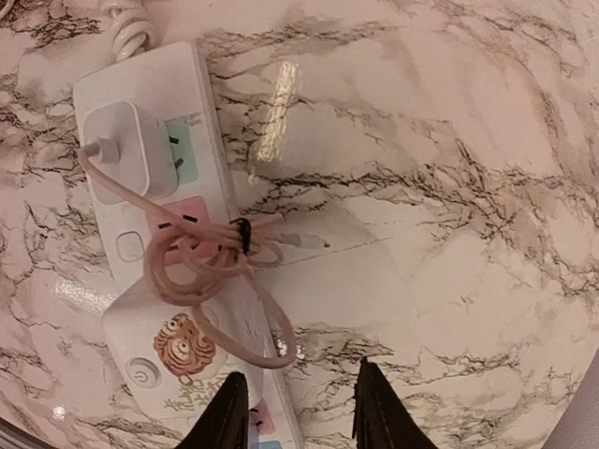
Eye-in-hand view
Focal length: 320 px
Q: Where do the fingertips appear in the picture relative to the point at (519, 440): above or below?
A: above
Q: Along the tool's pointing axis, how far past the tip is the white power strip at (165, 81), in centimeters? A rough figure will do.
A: about 11 centimeters
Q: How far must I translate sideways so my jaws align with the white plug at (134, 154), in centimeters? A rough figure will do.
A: left: 6 centimeters
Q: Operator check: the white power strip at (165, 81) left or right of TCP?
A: left
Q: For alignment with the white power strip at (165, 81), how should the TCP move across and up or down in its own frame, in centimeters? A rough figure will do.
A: left: 7 centimeters; up: 9 centimeters
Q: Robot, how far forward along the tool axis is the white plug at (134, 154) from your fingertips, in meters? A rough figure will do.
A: about 0.06 meters
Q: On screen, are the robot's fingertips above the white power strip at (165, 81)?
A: no
